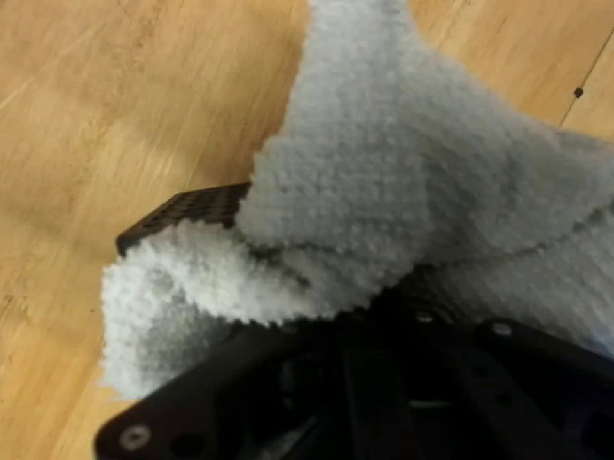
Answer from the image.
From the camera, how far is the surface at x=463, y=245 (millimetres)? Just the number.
135

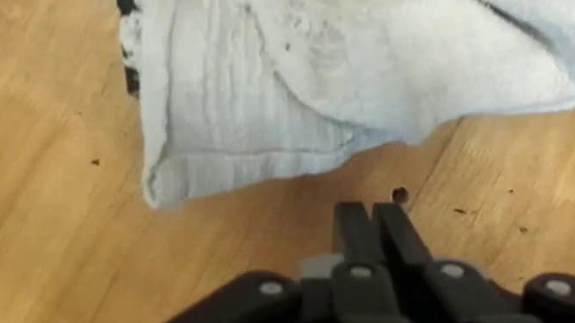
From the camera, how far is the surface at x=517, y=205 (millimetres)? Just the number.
359

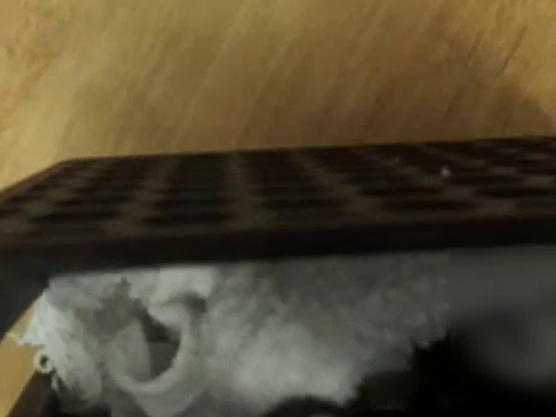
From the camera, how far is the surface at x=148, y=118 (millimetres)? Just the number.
234

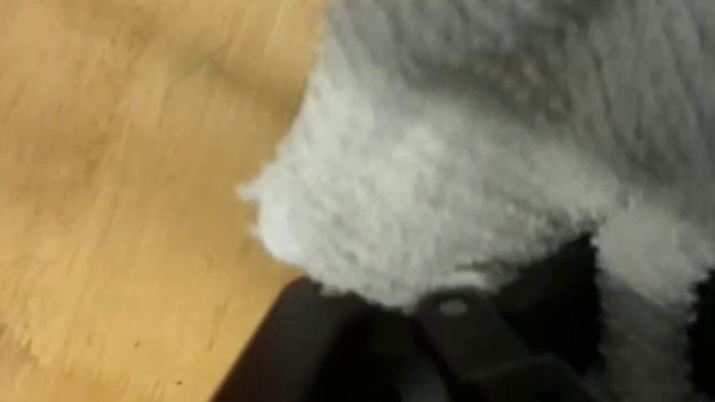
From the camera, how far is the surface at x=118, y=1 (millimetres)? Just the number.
275

